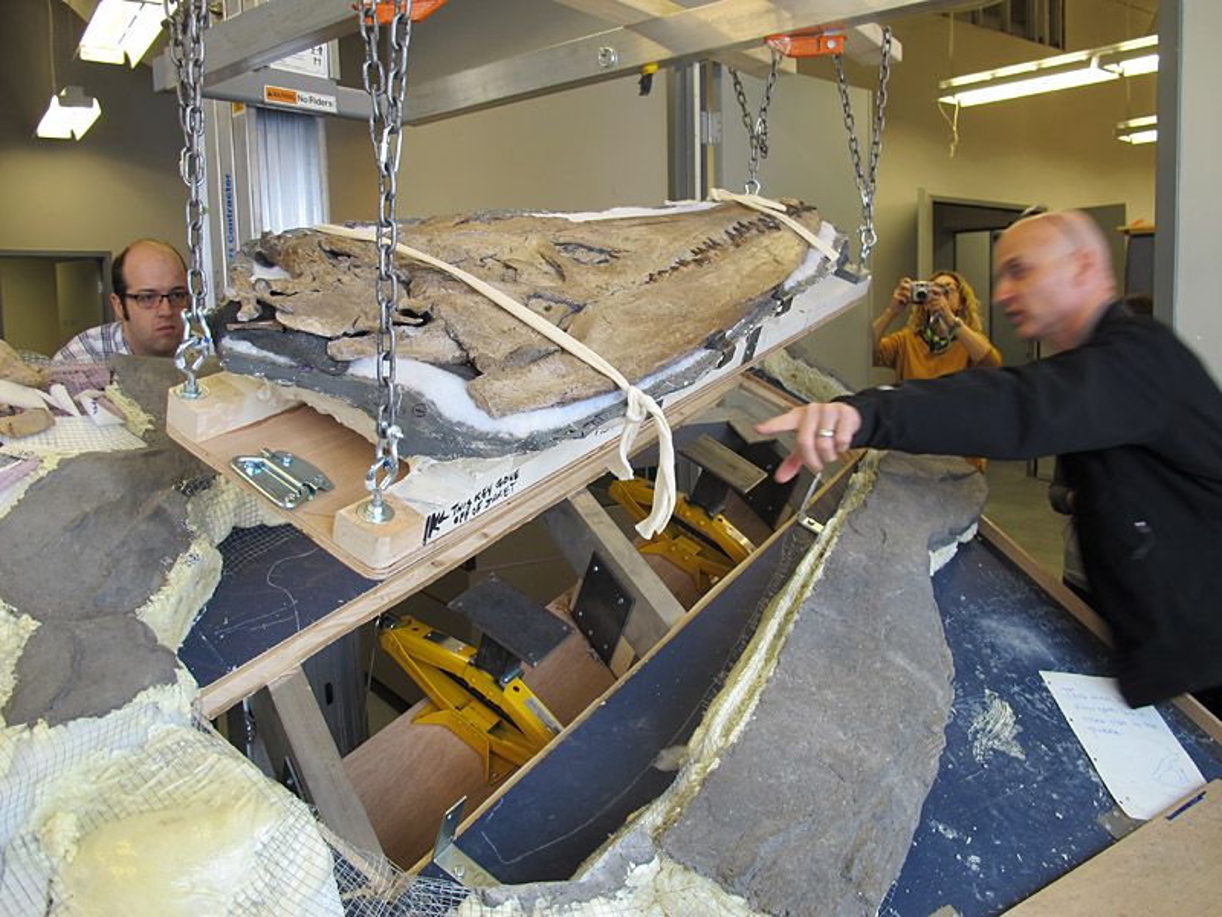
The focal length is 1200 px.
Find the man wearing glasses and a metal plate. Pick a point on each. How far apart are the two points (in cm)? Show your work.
Man wearing glasses: at (138, 306), depth ≈ 297.5 cm
Metal plate: at (512, 619), depth ≈ 228.2 cm
Offset across the image ≈ 120.0 cm
Depth offset = 297.5 − 228.2 = 69.3 cm
Straight-line distance = √(offset across the image² + depth offset²) = √(120.0² + 69.3²) = 138.6 cm
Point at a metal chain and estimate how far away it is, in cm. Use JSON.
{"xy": [874, 142], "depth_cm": 270.6}
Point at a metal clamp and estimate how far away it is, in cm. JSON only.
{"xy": [281, 477], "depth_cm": 183.9}
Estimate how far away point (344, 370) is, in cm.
184.0
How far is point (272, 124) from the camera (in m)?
2.855
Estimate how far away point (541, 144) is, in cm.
538.8
